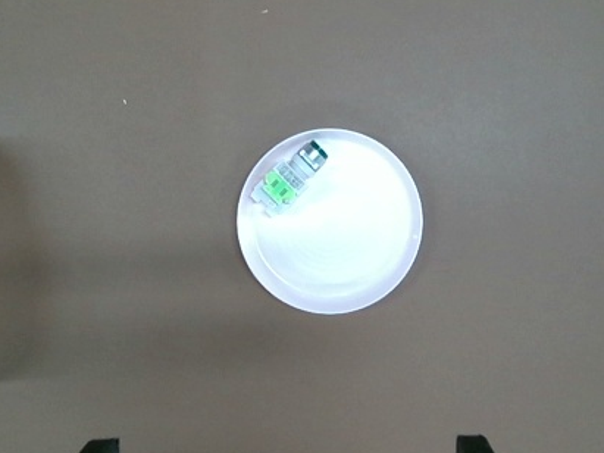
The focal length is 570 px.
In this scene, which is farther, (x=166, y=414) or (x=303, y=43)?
(x=166, y=414)

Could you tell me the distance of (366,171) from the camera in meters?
0.572

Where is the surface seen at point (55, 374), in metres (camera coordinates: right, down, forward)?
(-0.264, 0.158, 0.613)

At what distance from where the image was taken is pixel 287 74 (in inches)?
22.57

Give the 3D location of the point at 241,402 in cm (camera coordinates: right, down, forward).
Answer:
(-6.4, 18.7, 60.4)

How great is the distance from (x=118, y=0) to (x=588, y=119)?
1.591 ft

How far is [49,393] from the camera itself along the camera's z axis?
2.019ft

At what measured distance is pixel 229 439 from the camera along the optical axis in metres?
0.608

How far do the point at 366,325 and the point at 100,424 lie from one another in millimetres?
306

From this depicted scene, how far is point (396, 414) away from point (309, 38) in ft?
1.303

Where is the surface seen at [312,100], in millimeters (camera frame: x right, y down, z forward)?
(11, -126, 574)

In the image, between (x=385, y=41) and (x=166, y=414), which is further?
(x=166, y=414)

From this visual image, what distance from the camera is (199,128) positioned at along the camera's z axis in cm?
58.3

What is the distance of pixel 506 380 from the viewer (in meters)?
0.585

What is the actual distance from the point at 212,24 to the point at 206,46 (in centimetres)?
2.2

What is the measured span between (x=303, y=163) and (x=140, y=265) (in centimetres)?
20.3

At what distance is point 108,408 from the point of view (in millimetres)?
613

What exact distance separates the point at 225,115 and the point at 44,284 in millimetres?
260

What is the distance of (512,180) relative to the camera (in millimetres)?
569

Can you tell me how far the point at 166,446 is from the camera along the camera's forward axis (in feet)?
2.010
